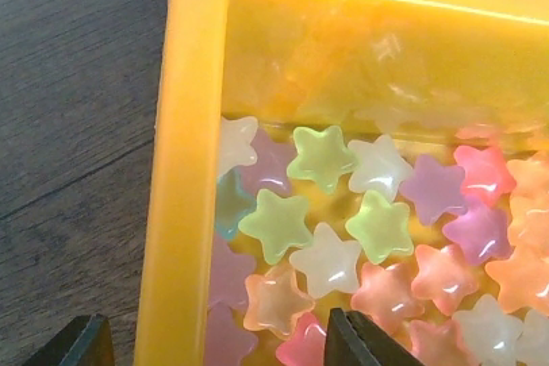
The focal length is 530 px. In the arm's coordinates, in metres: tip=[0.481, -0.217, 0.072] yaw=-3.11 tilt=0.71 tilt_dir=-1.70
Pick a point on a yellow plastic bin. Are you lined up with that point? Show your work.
Yellow plastic bin: pixel (287, 35)
Spot straight below the gripper: (195, 328)
Gap right in the image: about 0.015 m
Gap up in the image: about 0.061 m
Image right, in the arm's axes = (cos(yaw), sin(yaw)) = (cos(-3.11), sin(-3.11)) = (-1.000, -0.032)
Image up, in the arm's axes = (-sin(yaw), cos(yaw)) = (0.032, -1.000)
Move = gap right * image right + gap up * image up = 0.015 * (-1.000, -0.032) + 0.061 * (0.032, -1.000) = (-0.013, -0.061) m
Goal = tip + move = (0.481, -0.217) + (-0.013, -0.061) = (0.468, -0.278) m
Length of the move = sqrt((-0.013)^2 + (-0.061)^2) = 0.062 m
Lined up (within 0.02 m)? 0.062 >= 0.02, so no
